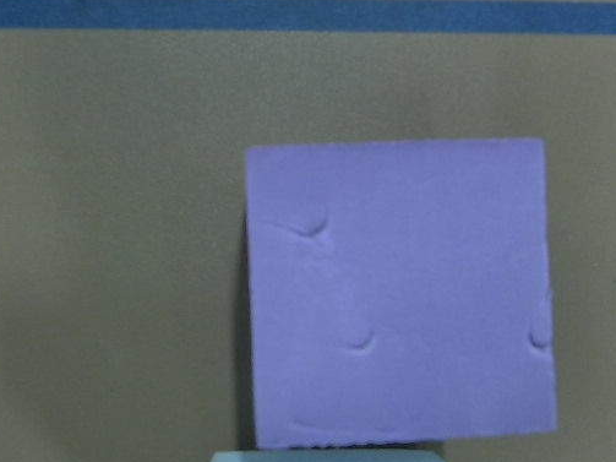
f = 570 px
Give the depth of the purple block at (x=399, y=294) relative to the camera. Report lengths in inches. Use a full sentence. The purple block at (x=399, y=294) has a depth from the camera of 4.1 inches.
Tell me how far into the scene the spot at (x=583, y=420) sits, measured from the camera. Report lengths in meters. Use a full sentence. From the viewpoint of this photo, the spot at (x=583, y=420) is 0.174 meters away.
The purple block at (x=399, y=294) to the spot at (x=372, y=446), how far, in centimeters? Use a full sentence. distance from the purple block at (x=399, y=294) to the spot at (x=372, y=446) is roughly 6.5 centimeters
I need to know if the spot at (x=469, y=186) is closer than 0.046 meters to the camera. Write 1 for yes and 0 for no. 0
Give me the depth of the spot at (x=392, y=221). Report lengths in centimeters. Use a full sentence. The z-distance from the camera to the spot at (x=392, y=221) is 10.5 centimeters.
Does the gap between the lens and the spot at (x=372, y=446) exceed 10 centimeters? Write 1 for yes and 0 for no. 1
